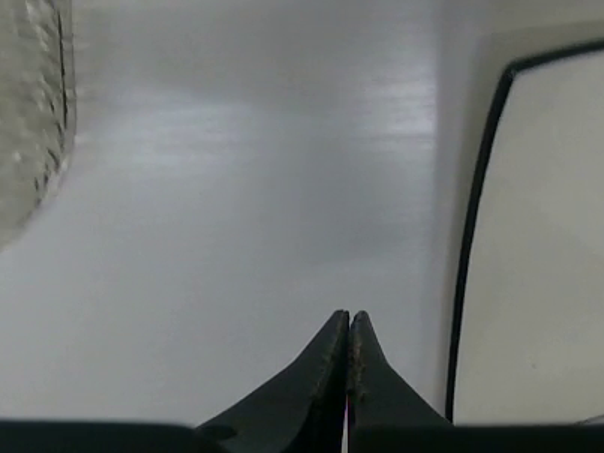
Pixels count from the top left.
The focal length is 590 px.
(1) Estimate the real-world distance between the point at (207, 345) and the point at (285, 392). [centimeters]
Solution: 15.0
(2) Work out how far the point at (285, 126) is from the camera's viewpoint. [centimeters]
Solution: 19.0
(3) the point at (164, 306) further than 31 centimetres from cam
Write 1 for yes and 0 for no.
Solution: 0
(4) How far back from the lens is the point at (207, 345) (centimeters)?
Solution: 23.6
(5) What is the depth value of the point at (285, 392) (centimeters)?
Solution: 9.2
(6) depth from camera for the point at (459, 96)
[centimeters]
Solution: 19.4
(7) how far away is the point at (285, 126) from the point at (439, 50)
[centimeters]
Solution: 5.4
